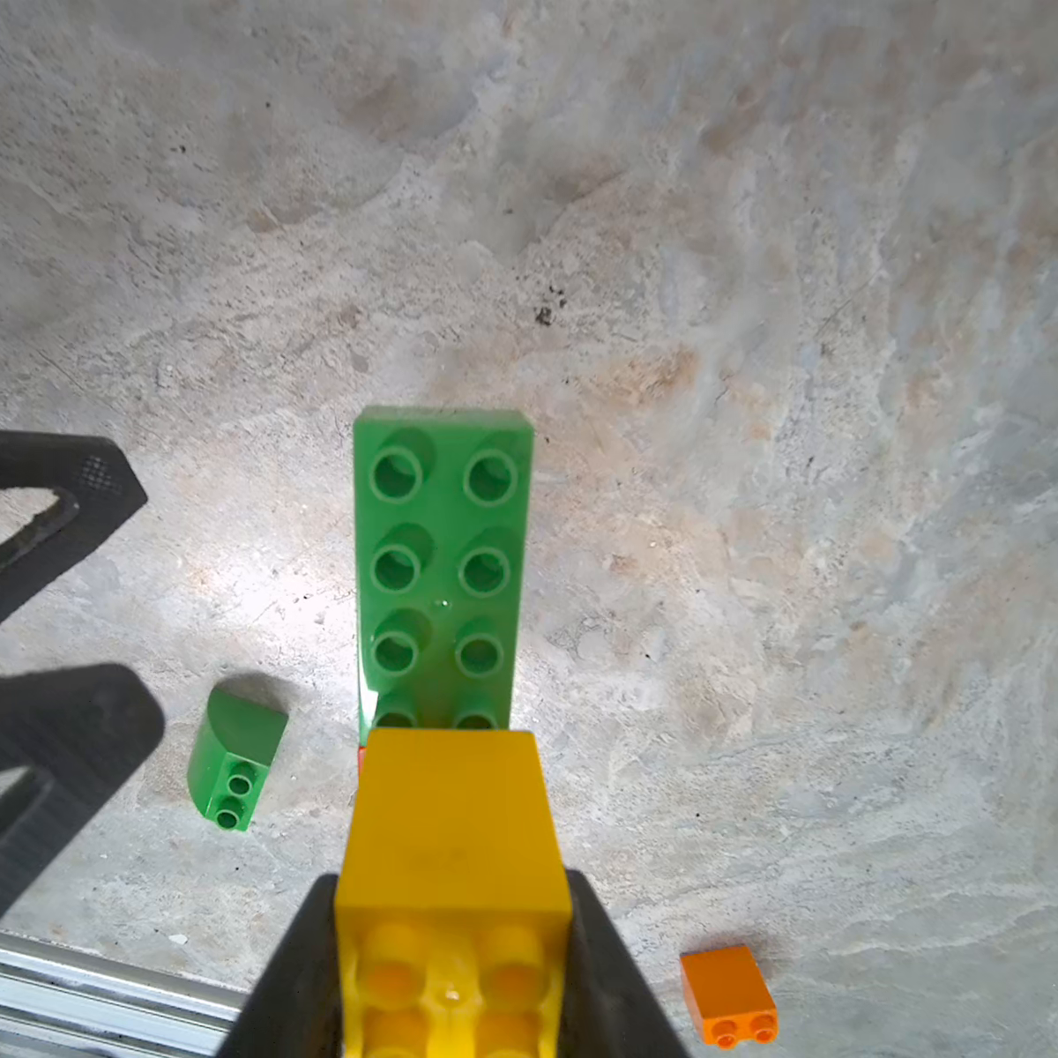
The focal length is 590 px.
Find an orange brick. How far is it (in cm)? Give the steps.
Pixel: (727, 997)
Edges: (687, 1005), (768, 991)
Span in pixels = √((768 - 687)² + (1005 - 991)²) = 82 px
Real span ≈ 3.7 cm
Depth = focal length · real span / span in pixels = 590 · 3.7 / 82 = 26.6 cm
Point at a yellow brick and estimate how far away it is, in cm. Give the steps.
Pixel: (451, 887)
Edges: (337, 893), (569, 893)
Span in pixels = 569 - 337 = 232 px
Real span ≈ 3.1 cm
Depth = focal length · real span / span in pixels = 590 · 3.1 / 232 = 7.9 cm
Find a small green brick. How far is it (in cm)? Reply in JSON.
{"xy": [240, 733], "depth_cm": 22.0}
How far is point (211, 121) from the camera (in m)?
0.17
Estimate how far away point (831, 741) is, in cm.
24.2
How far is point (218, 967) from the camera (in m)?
0.29
